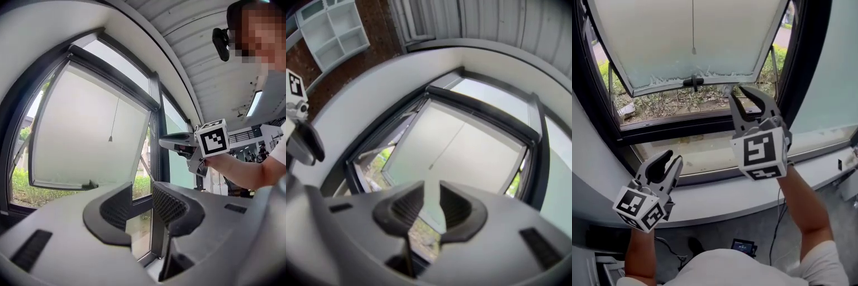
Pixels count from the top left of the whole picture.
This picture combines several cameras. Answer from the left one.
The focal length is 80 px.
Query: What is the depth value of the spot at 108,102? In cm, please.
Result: 55.7 cm
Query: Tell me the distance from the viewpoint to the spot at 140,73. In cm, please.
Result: 93.4 cm
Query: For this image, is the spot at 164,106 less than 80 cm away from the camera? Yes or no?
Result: no
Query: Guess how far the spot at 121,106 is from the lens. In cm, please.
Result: 63.9 cm
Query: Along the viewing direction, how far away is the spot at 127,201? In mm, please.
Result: 94 mm
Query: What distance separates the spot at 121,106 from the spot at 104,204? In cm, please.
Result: 69.1 cm
